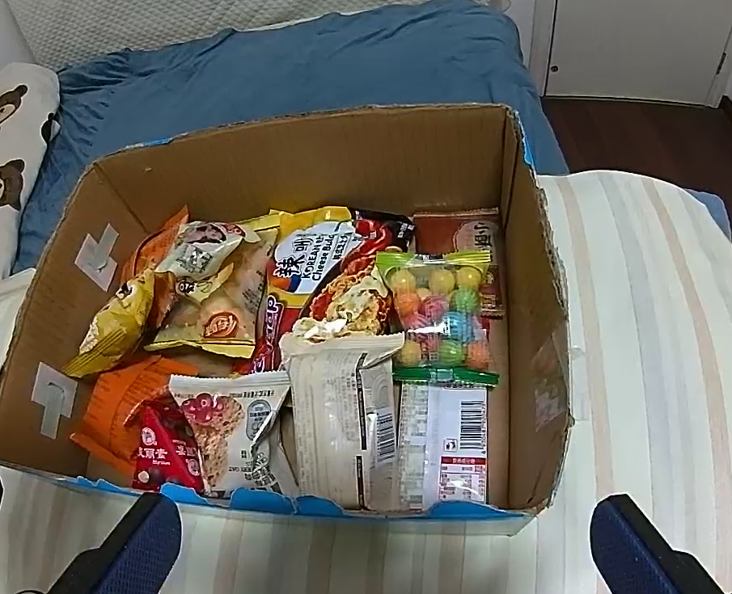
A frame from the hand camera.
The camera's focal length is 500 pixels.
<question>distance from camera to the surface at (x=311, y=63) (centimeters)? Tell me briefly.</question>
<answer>Roughly 121.3 centimetres from the viewpoint.</answer>
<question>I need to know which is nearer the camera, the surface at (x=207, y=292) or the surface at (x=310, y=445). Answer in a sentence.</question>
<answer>The nearer one is the surface at (x=310, y=445).</answer>
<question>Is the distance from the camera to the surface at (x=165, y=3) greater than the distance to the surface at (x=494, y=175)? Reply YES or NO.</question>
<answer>YES</answer>
